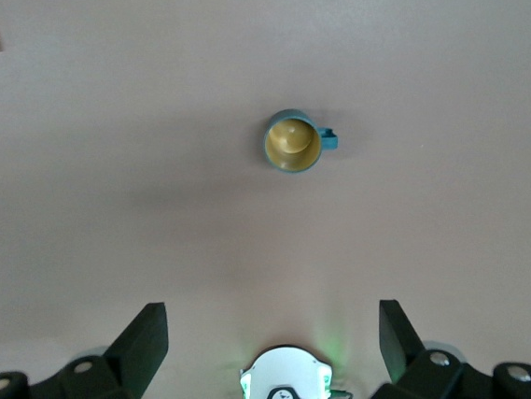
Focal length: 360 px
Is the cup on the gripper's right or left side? right
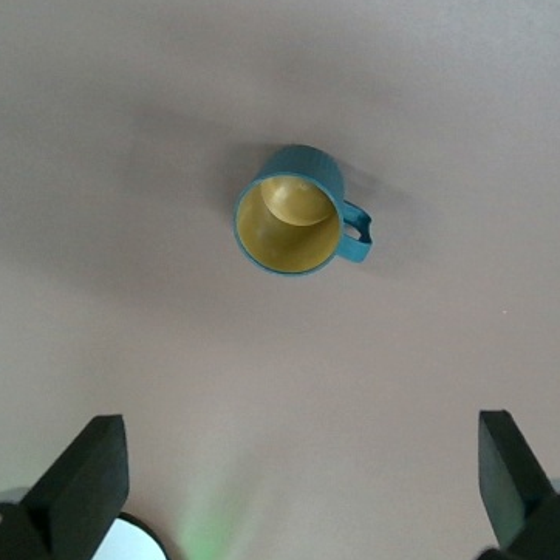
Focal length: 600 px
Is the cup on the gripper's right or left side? left
